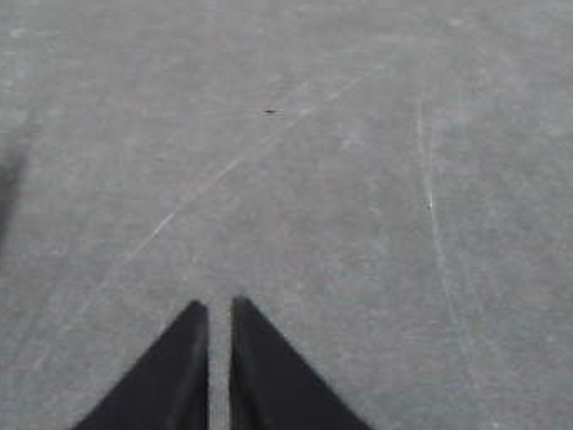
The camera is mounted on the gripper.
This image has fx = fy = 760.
1. Please identify which of point 439,146 and point 451,2 is nearest the camera.
Point 439,146
2. How far off is point 368,296 from point 64,348? Give it in inches. Roughly is fine.
About 5 inches
3. Estimate depth: point 368,296. Give it in inches. Roughly is fine.
About 13 inches
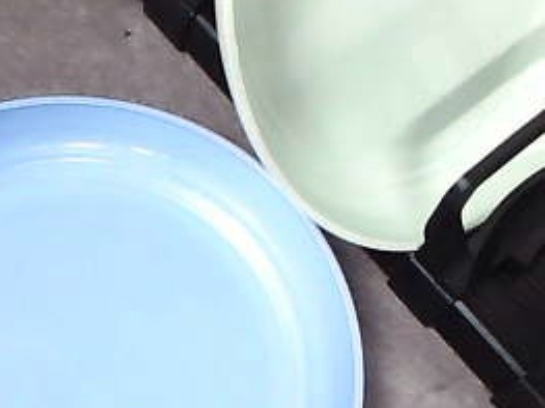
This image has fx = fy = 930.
4. How far off is point 30,187 from point 137,241? Give it in inches. Roughly is fine.
About 2 inches
5. Estimate depth: point 398,112. Give it in inches. Roughly is fine.
About 14 inches
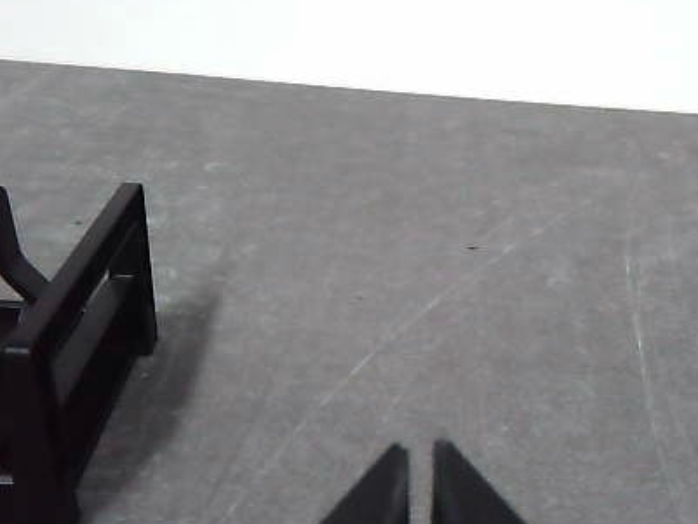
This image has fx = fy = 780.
6. How far off is point 390,232 from point 129,309? Give it in inches. Roughly is fine.
About 7 inches
7. Estimate depth: point 500,484. Give it in inches. Roughly is fine.
About 12 inches
